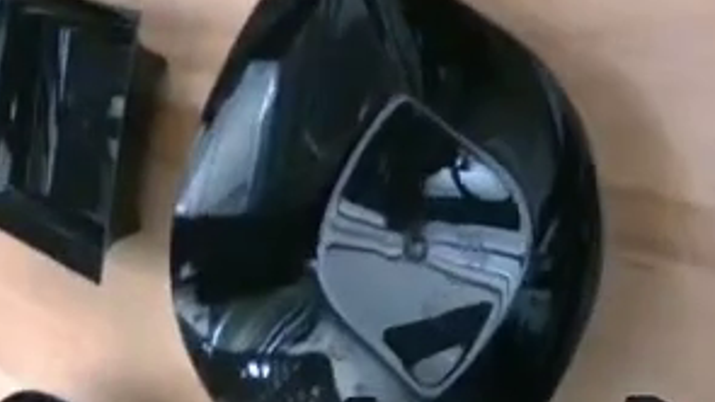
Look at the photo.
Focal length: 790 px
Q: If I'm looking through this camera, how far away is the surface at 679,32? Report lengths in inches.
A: 4.8 in
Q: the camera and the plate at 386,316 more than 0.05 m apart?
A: yes
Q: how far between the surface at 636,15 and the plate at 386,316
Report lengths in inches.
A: 2.4 in
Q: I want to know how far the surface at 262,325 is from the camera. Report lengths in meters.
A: 0.134 m
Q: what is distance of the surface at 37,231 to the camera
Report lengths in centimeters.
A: 20.2 cm
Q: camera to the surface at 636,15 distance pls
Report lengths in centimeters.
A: 12.5 cm
